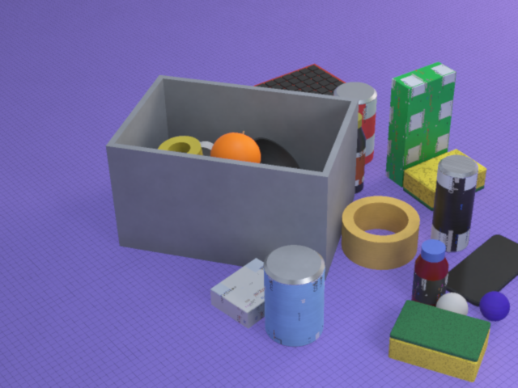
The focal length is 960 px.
How far into the scene is the ball seen at (494, 306), counting from the camera? Answer in meters. -> ~1.2 m.
The bottle seen at (430, 273) or the box seen at (419, 118): which one is farther away from the camera? -> The box.
depth of point (239, 308)
Answer in meters. -> ~1.2 m.
Tell me if point (435, 158) is beyond 0.7 m from the camera. -> Yes.
Depth reading at point (363, 182)? Answer in meters. -> ~1.5 m.
Depth estimate for point (487, 300), please. Answer in meters. -> ~1.2 m.
